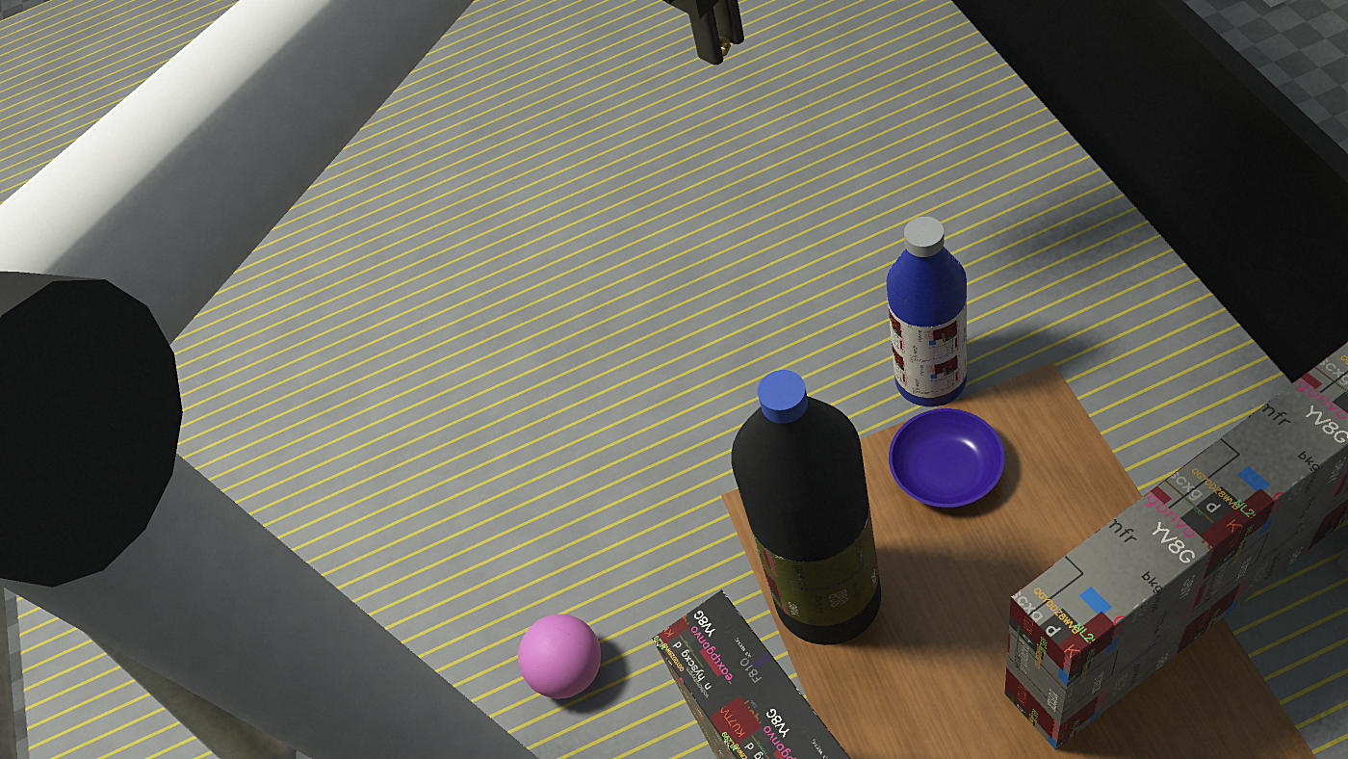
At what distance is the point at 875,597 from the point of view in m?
1.00

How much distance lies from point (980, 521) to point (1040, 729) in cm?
18.1

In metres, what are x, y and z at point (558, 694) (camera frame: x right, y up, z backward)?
(-0.091, -0.250, -0.999)

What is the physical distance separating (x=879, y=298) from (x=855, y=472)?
1.298ft

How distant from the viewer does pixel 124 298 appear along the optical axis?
31.0cm

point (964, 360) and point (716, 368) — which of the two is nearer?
point (964, 360)

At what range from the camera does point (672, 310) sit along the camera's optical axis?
48.62 inches

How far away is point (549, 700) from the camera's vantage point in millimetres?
1036

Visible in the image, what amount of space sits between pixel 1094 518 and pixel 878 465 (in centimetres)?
18.2

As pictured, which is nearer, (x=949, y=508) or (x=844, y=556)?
(x=844, y=556)

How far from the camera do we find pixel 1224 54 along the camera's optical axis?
1.14 metres

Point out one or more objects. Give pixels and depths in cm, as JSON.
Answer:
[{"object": "bowl", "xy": [946, 458], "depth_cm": 108.3}, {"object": "bottle", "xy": [809, 511], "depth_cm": 82.8}]

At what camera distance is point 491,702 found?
1.04 meters

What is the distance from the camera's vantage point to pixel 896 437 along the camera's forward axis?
1083mm

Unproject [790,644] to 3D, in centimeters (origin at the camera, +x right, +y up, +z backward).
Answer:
(9.5, -21.5, -102.2)

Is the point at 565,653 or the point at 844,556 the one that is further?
the point at 565,653

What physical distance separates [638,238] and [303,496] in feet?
1.37

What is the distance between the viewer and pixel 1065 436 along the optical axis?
1.08 metres
